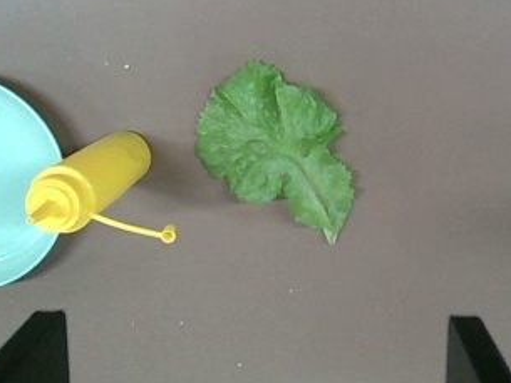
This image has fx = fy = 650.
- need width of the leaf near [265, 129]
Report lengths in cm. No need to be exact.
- 14 centimetres.
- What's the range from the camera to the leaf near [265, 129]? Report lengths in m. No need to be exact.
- 0.56 metres.
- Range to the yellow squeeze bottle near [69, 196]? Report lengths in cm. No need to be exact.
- 43 centimetres.
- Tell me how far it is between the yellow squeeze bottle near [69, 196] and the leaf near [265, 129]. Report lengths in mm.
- 180 millimetres.
